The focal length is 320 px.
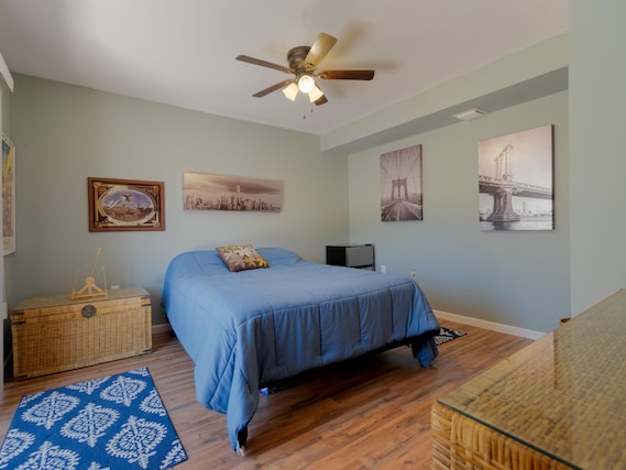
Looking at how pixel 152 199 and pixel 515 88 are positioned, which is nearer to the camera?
pixel 515 88

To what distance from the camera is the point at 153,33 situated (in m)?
2.30

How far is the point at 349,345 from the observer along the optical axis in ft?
6.85

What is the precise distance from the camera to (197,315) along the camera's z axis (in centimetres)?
214

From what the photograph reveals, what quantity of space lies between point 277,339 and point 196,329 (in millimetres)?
640

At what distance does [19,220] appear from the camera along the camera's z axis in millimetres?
2859

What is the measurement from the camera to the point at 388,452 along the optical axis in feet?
5.21

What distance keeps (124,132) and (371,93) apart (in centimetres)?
261

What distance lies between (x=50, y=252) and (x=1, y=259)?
956 millimetres

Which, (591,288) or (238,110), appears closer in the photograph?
(591,288)

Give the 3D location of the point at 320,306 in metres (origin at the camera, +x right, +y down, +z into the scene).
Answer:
(0.05, 0.45, 2.01)

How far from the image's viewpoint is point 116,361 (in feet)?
9.01

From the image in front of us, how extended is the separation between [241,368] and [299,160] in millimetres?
3477

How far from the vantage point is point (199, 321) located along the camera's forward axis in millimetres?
2082

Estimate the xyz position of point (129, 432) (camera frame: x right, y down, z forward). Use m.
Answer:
(-1.01, 1.09, 1.76)

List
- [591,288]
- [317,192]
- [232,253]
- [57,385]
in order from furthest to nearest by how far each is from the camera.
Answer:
[317,192], [232,253], [57,385], [591,288]

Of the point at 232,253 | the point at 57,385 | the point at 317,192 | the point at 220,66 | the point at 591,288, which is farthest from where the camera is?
the point at 317,192

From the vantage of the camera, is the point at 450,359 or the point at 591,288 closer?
the point at 591,288

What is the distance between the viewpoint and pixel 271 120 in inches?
163

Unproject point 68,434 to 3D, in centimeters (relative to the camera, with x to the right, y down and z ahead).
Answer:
(-133, 109, 175)

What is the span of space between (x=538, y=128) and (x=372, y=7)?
6.44ft

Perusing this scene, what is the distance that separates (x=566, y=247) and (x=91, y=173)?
178 inches

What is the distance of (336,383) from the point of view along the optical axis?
2310 mm
